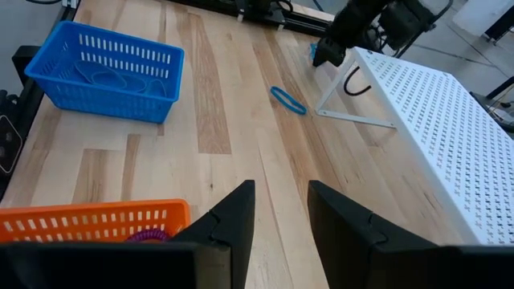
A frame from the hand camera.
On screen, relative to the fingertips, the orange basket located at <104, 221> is lower.
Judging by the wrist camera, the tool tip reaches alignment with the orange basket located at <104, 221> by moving down.
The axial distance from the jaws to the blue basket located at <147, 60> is 30.2 cm.
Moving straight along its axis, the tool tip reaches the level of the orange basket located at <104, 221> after 9.2 cm.
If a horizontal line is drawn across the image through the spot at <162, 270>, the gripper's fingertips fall above it.
